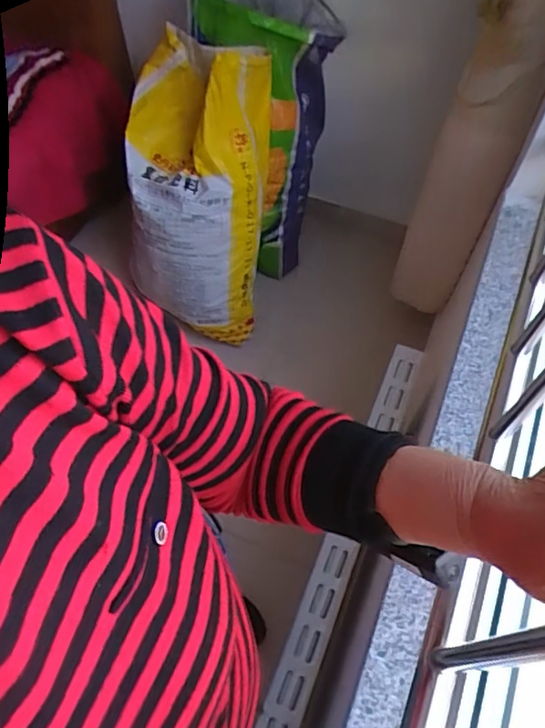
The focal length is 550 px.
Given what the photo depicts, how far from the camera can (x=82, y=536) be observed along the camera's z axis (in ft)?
0.802

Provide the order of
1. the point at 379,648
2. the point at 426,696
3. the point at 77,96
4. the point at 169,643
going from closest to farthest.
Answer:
the point at 169,643 < the point at 426,696 < the point at 379,648 < the point at 77,96

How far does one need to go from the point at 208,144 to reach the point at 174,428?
110.8 cm

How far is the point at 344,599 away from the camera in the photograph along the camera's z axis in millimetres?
869

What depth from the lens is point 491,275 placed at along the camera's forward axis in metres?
0.970

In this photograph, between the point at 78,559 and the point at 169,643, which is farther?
the point at 169,643

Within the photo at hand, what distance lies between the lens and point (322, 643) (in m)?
0.876

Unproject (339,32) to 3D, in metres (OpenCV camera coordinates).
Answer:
(0.147, -0.729, 1.220)

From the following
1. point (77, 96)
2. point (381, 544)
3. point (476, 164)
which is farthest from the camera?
point (77, 96)

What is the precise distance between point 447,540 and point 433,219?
1.459 meters

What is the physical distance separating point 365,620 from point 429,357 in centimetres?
92.2

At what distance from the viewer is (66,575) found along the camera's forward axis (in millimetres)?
241

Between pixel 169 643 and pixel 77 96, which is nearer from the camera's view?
pixel 169 643

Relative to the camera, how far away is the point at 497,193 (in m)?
1.282

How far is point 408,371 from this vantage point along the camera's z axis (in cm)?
113.8

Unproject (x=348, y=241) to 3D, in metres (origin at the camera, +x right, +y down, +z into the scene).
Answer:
(0.251, -0.405, 1.829)

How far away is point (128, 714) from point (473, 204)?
1.380 meters

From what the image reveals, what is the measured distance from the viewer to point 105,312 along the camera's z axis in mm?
276

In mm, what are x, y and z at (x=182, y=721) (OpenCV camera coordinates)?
(-46, 183, 284)

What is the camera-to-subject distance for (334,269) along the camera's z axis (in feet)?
6.253

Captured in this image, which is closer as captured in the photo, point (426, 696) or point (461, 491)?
point (461, 491)

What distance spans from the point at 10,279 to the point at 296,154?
135.6 centimetres

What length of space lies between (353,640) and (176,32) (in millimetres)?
1242
